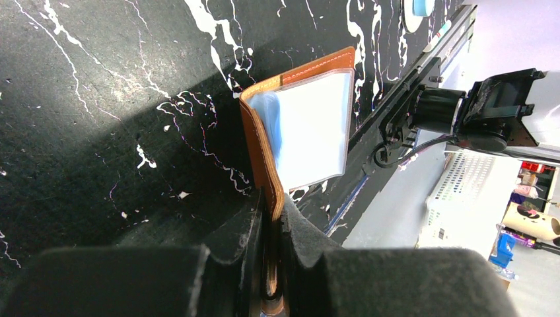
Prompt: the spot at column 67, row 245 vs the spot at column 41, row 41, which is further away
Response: The spot at column 67, row 245.

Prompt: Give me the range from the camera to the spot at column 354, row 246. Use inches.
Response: Approx. 16.3 inches.

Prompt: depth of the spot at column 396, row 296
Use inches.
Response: Approx. 1.2 inches.

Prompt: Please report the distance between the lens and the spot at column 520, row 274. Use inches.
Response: Approx. 89.0 inches.

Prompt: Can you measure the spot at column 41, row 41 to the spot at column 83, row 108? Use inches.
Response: Approx. 1.1 inches.

